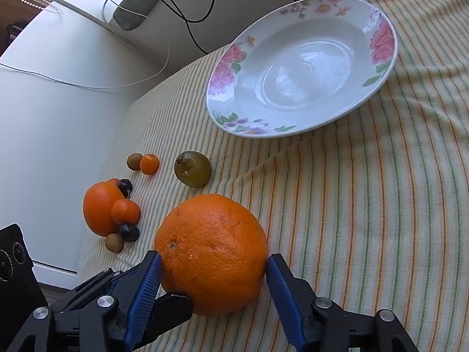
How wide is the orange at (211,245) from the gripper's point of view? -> 7 cm
